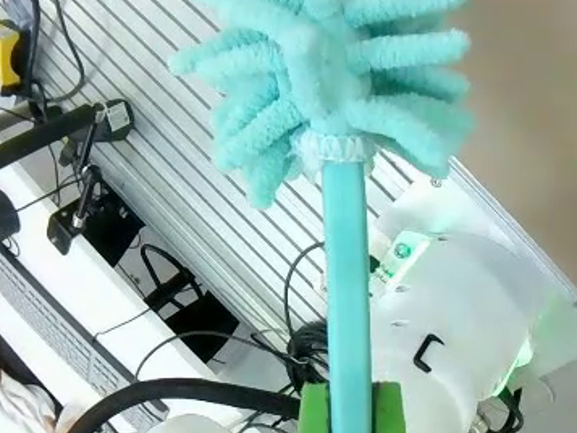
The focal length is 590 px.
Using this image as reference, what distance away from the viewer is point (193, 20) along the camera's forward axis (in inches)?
24.10

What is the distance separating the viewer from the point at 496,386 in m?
0.465

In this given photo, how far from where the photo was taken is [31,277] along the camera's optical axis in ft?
2.996

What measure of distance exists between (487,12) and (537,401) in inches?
63.51

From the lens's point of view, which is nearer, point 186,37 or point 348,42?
point 348,42

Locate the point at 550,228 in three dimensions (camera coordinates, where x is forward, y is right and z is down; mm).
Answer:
(344, 165, 6)

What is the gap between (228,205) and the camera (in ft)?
2.355

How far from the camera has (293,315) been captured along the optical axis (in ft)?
2.452

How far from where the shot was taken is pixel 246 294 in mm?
784

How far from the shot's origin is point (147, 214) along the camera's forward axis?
32.28 inches

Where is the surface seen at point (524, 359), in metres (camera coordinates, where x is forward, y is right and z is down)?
(0.528, 0.231, 0.139)

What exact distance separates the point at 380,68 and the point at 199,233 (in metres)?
0.675

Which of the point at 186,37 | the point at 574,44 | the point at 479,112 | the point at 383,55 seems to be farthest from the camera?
the point at 186,37

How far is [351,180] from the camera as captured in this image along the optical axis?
118 mm

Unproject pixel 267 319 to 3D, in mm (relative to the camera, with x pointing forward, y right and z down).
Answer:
(785, -29, 139)

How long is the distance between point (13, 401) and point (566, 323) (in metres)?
1.300

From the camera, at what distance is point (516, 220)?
0.354 metres

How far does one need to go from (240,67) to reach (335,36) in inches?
0.88

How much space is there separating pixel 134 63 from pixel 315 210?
0.293 m

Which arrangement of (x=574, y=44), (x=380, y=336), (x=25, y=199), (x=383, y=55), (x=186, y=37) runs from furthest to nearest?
(x=25, y=199), (x=186, y=37), (x=380, y=336), (x=574, y=44), (x=383, y=55)

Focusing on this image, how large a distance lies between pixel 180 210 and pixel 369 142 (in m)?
0.680

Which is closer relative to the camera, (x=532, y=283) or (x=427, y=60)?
(x=427, y=60)

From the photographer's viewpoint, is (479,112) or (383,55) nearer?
(383,55)
